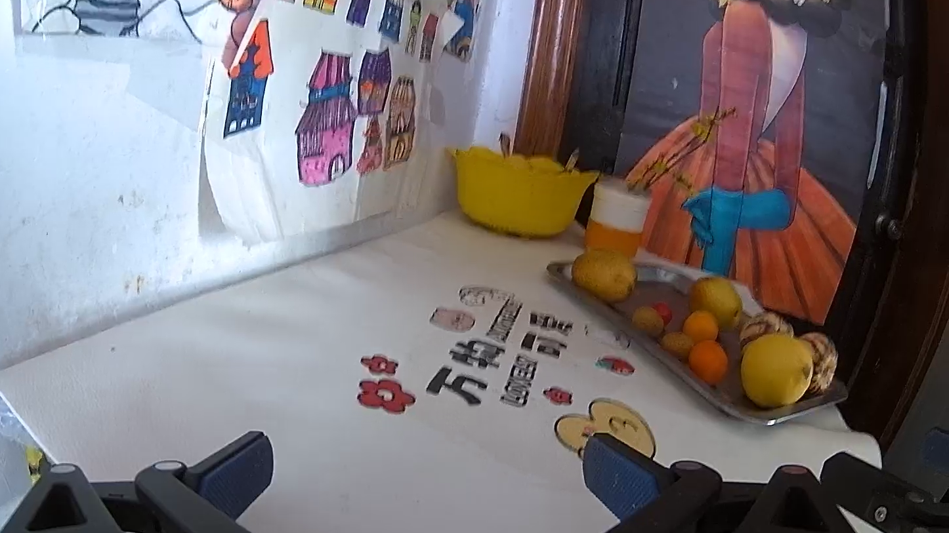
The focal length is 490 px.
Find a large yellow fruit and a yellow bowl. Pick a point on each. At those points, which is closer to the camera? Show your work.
Large yellow fruit: at (776, 362), depth ≈ 28.1 cm
Yellow bowl: at (527, 197), depth ≈ 59.5 cm
Depths: 28.1 < 59.5
Closer: large yellow fruit
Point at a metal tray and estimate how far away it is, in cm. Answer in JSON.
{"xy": [655, 282], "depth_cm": 54.2}
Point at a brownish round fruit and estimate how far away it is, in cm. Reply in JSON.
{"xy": [823, 351], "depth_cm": 30.2}
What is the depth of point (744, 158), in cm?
80.5
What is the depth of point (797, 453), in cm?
24.9
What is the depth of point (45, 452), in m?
0.129
